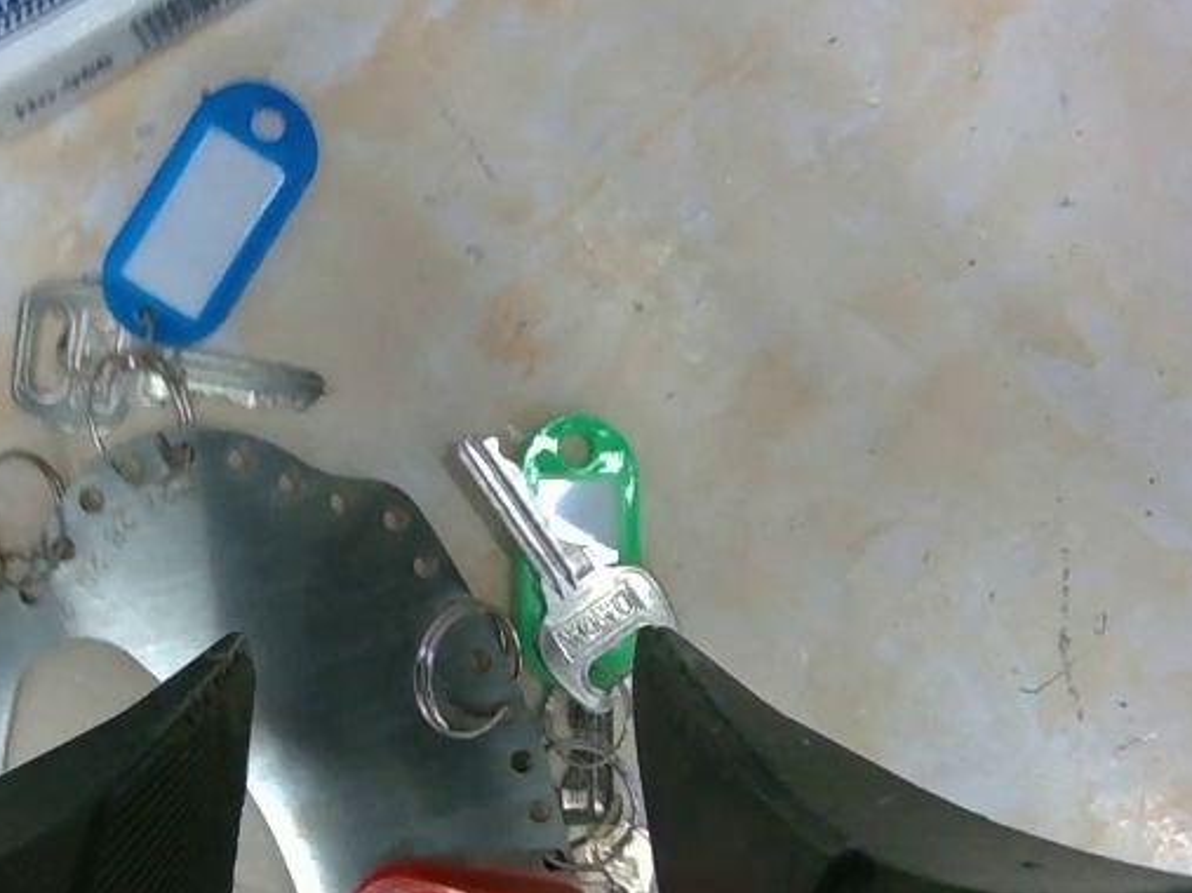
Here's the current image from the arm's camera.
Find the blue tag seen at (236,175) in the image. Is the green tag seen at (581,468) to the right or left of it? -> Right
In screen terms, is the blue tag seen at (236,175) up or down from the green tag seen at (581,468)? -> Up
Estimate the width of the blue tag seen at (236,175): is it below 0.9 centimeters? -> No
